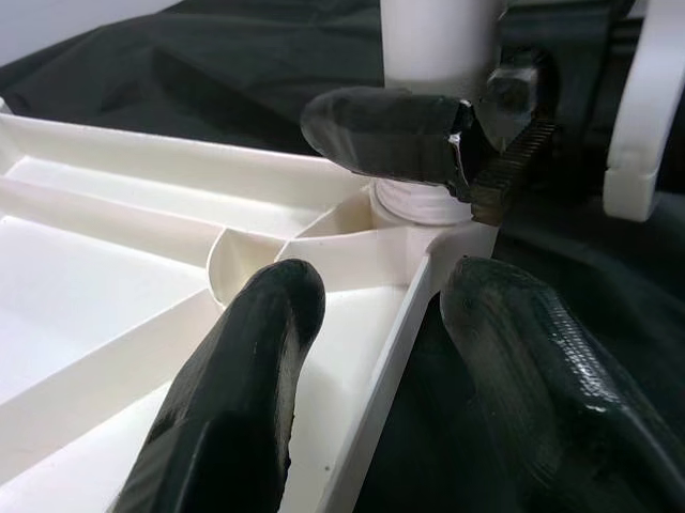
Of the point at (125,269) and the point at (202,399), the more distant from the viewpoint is the point at (125,269).
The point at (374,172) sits 5.4 inches from the camera.
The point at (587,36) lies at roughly 4.1 inches from the camera.
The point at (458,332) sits 3.6 inches from the camera.
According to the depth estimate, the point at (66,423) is 6.0 inches from the camera.
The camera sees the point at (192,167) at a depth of 9.1 inches.
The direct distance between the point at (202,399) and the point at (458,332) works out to 2.1 inches.
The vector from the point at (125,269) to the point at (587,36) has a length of 8.4 inches.
